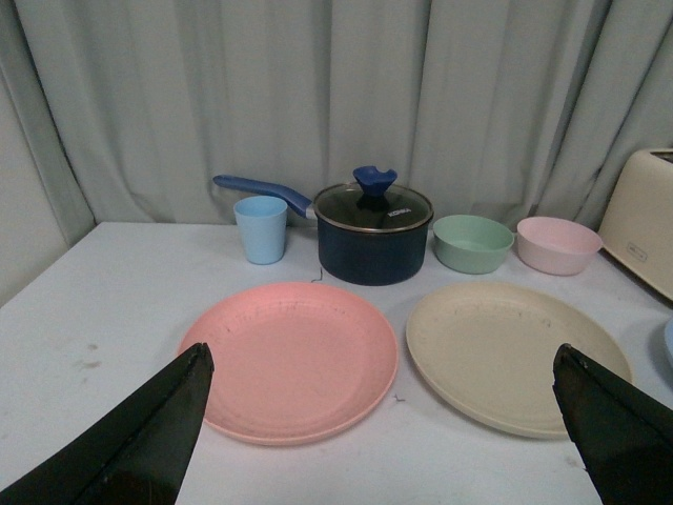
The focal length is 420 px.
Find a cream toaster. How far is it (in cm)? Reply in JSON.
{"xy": [636, 226], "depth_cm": 60.0}
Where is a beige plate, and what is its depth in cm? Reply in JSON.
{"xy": [485, 341], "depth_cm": 48.0}
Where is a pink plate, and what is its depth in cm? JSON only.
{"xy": [305, 351], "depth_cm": 46.1}
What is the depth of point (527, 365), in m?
0.448
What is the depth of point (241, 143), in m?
0.626
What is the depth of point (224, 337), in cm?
47.3
